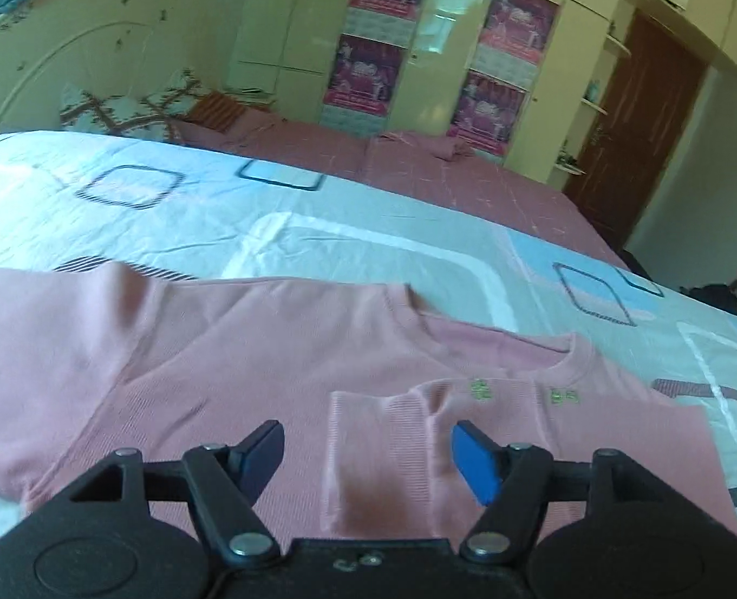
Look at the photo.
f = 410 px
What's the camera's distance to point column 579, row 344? 327 millimeters.
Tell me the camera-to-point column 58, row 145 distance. 427 millimeters.
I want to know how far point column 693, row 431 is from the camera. 283 millimeters.
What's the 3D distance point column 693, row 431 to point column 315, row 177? 520 millimeters.
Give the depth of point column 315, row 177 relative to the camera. 494 millimeters.
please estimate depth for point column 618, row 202 2840 millimeters.
